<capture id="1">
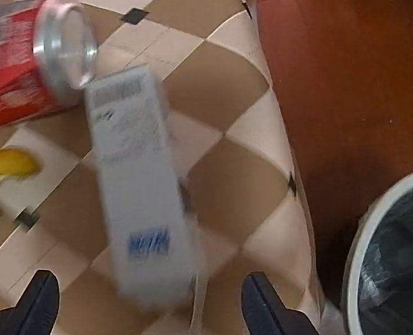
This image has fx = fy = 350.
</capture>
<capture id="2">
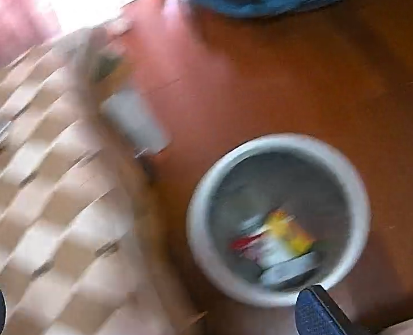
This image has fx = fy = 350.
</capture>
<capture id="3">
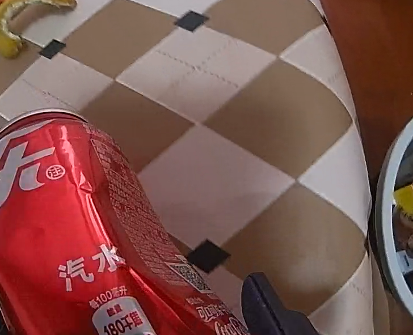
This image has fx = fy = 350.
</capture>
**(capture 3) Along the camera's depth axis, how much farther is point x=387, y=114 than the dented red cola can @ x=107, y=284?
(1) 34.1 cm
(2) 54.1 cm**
(2)

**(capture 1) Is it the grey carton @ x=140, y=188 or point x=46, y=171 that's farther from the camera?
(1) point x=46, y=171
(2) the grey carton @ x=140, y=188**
(1)

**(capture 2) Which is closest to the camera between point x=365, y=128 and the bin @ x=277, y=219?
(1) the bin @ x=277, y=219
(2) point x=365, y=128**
(1)

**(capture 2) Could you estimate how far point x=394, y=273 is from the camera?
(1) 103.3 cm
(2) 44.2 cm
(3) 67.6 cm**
(3)

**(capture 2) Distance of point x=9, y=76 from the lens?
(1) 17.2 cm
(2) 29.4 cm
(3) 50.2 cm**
(3)

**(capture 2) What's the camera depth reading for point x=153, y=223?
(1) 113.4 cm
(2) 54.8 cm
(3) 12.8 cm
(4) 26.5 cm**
(2)

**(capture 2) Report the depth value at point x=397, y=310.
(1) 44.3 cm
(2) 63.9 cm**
(2)

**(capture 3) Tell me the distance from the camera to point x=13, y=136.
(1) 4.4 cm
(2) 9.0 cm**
(2)

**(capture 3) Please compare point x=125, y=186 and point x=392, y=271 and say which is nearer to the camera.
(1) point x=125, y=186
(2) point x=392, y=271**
(1)

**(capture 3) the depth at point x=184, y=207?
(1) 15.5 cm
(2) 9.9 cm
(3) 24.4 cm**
(1)

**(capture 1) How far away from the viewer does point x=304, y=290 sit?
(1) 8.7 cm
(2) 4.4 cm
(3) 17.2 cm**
(3)

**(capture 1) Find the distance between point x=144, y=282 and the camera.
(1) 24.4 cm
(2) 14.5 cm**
(2)

